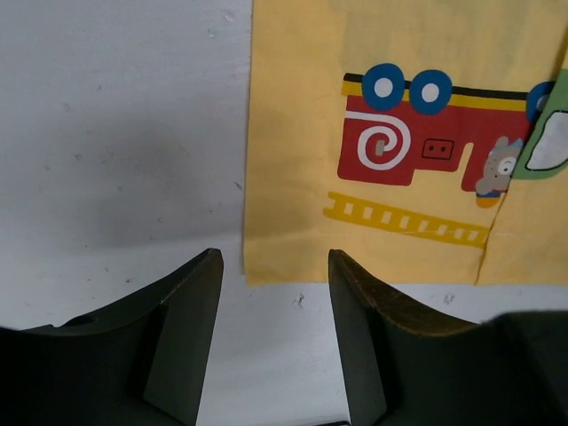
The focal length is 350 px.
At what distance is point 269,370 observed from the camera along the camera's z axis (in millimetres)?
210

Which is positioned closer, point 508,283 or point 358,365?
point 358,365

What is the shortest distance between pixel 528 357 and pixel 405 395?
0.115 feet

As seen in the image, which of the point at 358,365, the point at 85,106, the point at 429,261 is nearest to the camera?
the point at 358,365

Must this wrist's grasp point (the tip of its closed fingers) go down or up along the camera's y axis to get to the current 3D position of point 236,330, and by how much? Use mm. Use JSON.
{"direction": "down", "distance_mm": 46}

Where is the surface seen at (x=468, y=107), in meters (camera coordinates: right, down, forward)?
(0.079, -0.048, 0.150)

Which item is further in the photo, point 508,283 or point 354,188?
point 508,283

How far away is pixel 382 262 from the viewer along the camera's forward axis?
0.18 m

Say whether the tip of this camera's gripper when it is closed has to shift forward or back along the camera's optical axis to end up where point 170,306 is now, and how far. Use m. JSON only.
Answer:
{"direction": "back", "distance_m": 0.062}

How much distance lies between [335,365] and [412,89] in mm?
162

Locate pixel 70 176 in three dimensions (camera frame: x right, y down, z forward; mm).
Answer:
(-88, -17, 141)

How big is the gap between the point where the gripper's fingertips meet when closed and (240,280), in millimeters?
36

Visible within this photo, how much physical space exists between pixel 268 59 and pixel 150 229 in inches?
3.49

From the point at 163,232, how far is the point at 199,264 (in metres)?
0.04

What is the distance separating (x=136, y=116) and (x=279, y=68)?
5.8 centimetres

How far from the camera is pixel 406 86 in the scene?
143mm

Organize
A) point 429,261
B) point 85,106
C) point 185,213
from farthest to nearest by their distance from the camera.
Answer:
point 429,261
point 185,213
point 85,106

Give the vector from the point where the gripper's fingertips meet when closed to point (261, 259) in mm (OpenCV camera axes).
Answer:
(-7, 4, 22)

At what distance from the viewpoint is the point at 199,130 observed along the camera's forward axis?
5.49 inches

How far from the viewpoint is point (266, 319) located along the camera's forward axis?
0.625ft

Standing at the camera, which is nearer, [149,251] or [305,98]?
[305,98]

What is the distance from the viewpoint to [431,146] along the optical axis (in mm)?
156

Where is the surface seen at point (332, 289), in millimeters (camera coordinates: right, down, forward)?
(19, 29, 141)

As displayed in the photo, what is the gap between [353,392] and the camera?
0.10m

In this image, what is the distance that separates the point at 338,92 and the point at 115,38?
84mm

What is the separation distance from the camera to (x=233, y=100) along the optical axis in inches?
5.36

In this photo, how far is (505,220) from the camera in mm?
180
